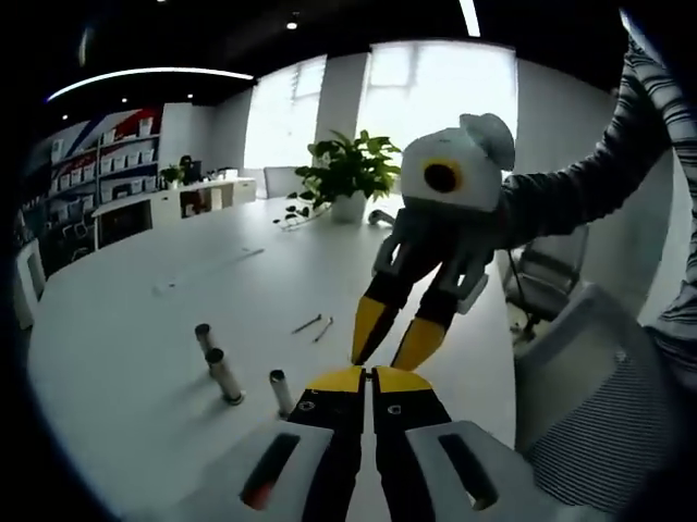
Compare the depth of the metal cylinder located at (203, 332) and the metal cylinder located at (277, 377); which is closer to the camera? The metal cylinder located at (277, 377).
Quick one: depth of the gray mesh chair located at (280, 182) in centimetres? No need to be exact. Approximately 161 cm.
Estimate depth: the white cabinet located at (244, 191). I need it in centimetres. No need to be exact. Approximately 287 cm.
